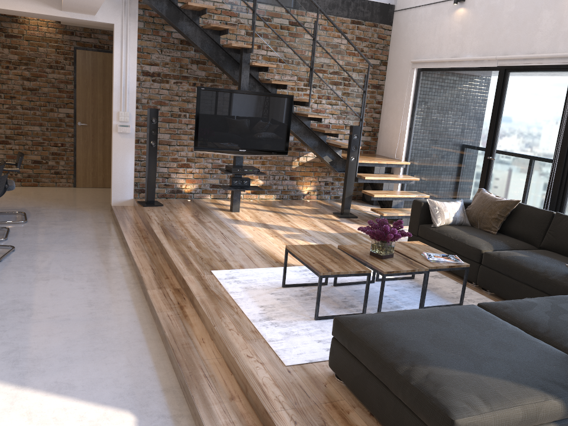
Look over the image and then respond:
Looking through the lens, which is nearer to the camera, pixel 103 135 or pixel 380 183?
pixel 380 183

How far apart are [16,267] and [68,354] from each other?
1769mm

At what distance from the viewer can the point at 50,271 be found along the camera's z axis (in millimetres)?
4673

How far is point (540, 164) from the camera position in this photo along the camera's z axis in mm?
5528

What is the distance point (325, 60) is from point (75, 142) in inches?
164

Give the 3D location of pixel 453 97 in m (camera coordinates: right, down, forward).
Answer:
(2.18, -1.48, 6.73)

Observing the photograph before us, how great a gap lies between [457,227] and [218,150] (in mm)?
2877

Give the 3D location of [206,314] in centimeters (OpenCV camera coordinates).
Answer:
(-53, 69, 358)

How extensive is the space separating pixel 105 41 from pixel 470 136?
5.49m

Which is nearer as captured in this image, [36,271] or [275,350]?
[275,350]

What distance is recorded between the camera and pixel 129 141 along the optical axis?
678 cm

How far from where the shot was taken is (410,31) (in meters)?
7.44

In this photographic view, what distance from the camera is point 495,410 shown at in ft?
6.88

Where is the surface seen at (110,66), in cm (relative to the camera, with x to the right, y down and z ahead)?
(-265, -225, 811)

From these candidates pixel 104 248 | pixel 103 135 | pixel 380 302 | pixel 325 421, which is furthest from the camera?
pixel 103 135

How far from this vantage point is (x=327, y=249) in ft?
13.5

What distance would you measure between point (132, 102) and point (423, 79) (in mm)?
3931

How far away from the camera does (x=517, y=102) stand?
5.81 metres

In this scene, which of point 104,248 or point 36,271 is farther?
point 104,248

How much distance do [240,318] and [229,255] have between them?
1417mm

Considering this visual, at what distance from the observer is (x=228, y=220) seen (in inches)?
245

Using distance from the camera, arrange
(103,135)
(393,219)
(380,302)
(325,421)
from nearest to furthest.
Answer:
1. (325,421)
2. (380,302)
3. (393,219)
4. (103,135)

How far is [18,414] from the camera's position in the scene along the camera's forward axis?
8.77 ft
